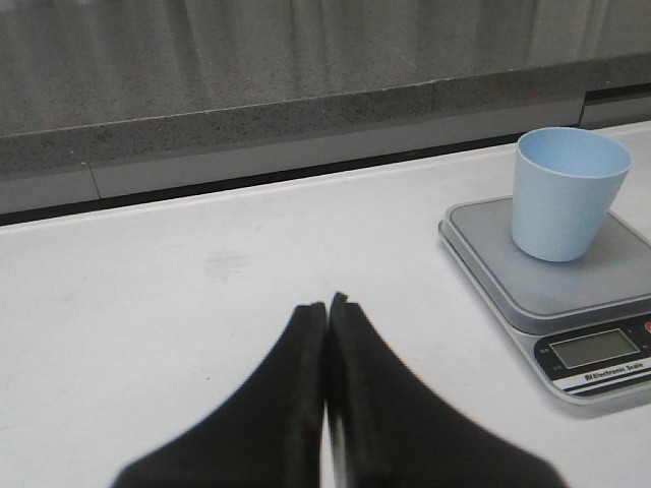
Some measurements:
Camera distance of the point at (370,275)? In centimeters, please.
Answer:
43.8 centimeters
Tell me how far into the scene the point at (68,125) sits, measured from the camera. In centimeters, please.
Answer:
49.0 centimeters
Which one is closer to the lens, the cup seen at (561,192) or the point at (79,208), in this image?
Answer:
The cup seen at (561,192)
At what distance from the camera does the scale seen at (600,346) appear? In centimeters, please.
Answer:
34.2 centimeters
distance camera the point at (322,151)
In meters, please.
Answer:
0.584 meters
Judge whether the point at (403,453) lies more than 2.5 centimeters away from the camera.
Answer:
Yep
